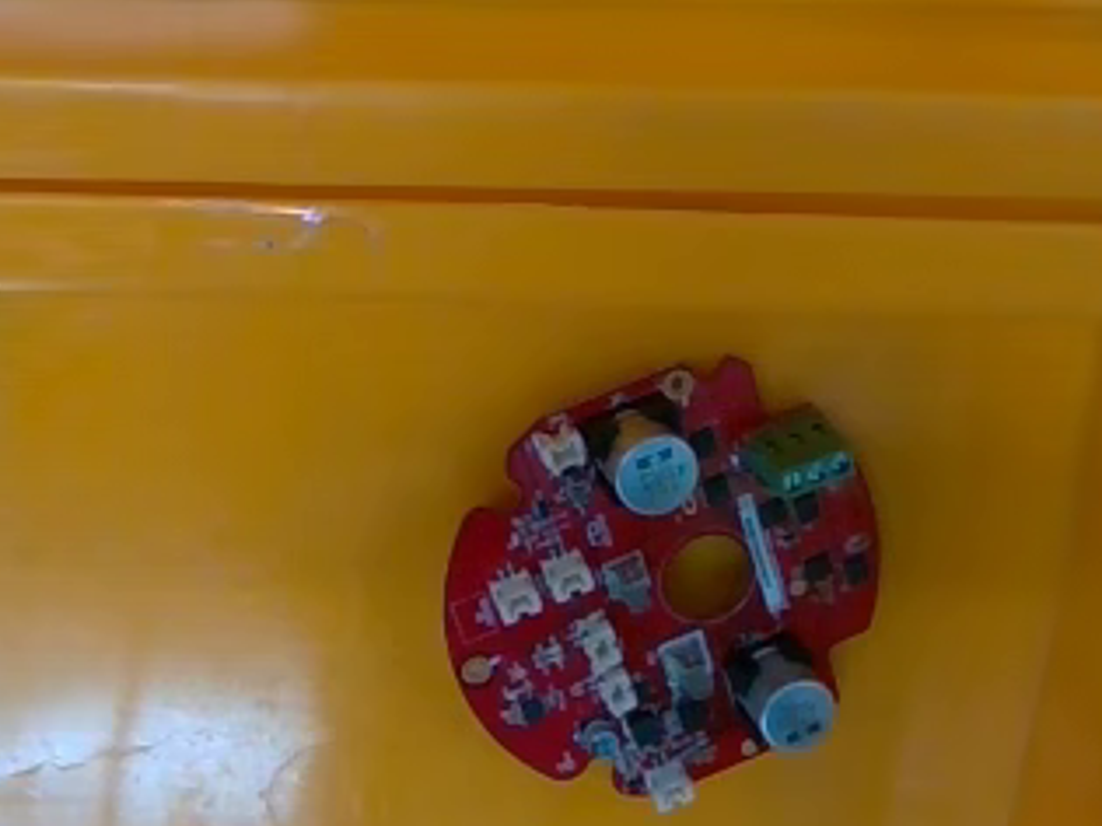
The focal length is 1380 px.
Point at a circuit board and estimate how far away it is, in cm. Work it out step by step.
Position in the image: (575, 621)
Edges: (459, 683), (864, 492)
Apparent size = √((864 - 459)² + (683 - 492)²) = 448 px
True size ≈ 9.0 cm
Depth = focal length × true size / apparent size = 1380 × 9.0 / 448 = 27.7 cm
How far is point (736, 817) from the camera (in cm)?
30.4
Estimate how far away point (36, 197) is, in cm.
19.0
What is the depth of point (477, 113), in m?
0.189
